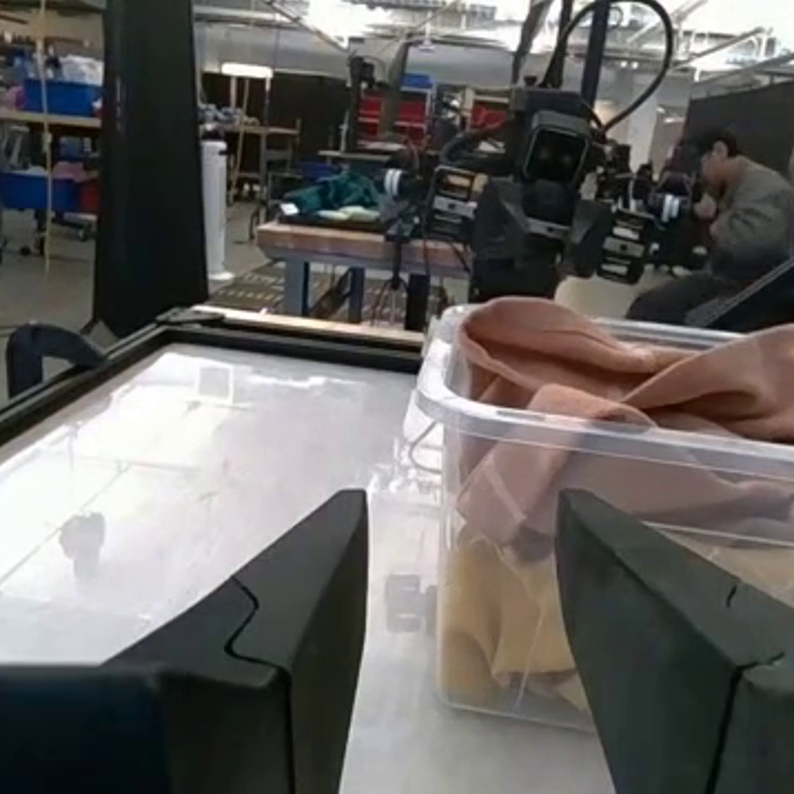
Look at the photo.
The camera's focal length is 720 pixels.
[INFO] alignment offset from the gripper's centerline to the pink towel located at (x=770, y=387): right by 15.6 centimeters and down by 4.9 centimeters
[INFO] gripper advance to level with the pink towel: 21.3 centimeters
